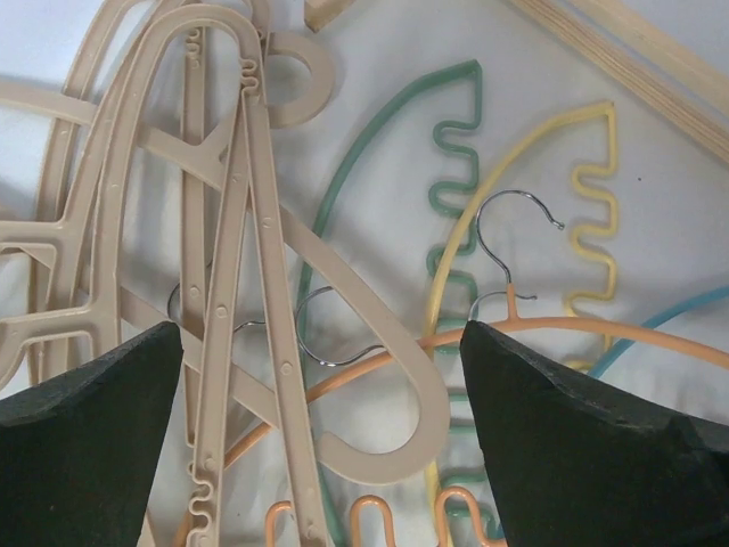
Query: What's the z-distance of the surface at [472, 309] from the camera?
Result: 32.4 cm
Query: What's the depth to the surface at [606, 468]?
Result: 7.7 cm
Query: i need the depth for the surface at [439, 201]
Result: 34.6 cm
Query: What's the front-to-back distance from the surface at [64, 463] to the surface at [219, 80], relative to the camera?
Result: 27.5 cm
Query: The surface at [411, 424] — depth?
Result: 30.2 cm
Query: Given 9.1 cm, is the surface at [679, 511] nearer the camera than that? Yes or no?
Result: yes
